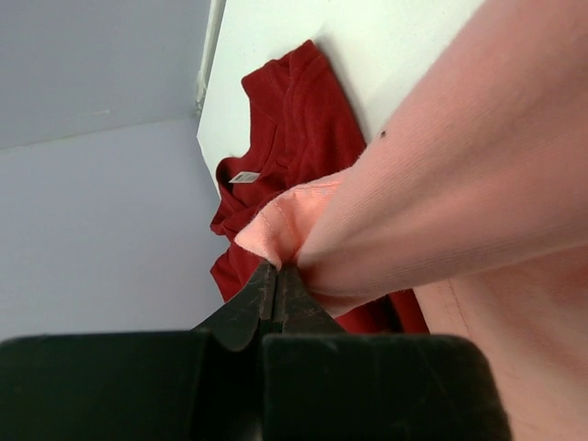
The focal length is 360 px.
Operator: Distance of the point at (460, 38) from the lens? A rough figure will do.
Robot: 4 in.
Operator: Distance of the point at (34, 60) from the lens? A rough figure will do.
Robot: 12 in.
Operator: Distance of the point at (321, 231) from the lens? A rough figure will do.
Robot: 5 in.
